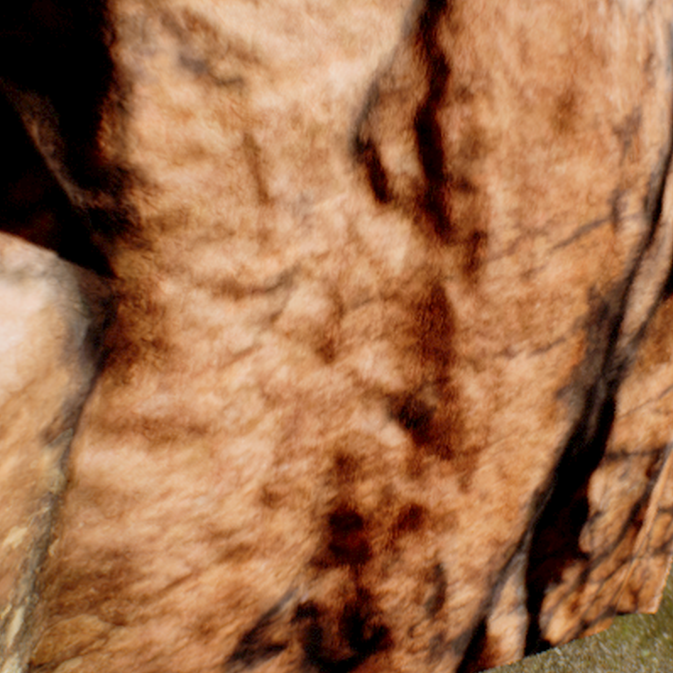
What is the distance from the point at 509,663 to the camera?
235 inches

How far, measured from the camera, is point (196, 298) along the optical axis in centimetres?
250

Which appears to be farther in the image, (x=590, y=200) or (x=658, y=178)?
(x=658, y=178)

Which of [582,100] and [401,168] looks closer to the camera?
[401,168]

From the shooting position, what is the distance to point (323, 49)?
2.30m

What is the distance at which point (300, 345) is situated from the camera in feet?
9.90

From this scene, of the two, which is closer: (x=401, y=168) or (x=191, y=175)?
(x=191, y=175)

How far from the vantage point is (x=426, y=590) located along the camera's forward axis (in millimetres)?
4770

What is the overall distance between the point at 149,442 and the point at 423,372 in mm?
1771

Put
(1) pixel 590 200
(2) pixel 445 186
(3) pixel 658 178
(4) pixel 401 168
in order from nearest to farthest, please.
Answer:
1. (4) pixel 401 168
2. (2) pixel 445 186
3. (1) pixel 590 200
4. (3) pixel 658 178

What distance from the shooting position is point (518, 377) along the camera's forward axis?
13.6 feet

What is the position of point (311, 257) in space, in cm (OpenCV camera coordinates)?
(-12, -42, 279)

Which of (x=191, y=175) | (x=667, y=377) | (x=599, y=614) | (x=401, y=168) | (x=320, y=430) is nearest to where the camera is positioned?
(x=191, y=175)

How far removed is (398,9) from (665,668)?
7899 mm

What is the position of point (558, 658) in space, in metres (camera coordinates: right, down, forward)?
(2.49, 3.51, 6.24)

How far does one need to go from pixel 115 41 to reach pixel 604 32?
2.95m

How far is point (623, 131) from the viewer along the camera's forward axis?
139 inches

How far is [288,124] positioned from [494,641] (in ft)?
17.9

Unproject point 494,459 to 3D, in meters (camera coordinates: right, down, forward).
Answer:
(1.30, 0.97, 4.43)

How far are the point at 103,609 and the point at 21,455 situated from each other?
144 cm

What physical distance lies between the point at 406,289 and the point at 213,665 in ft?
9.05

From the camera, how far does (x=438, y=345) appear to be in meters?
3.64

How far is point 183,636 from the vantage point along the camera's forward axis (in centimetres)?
359
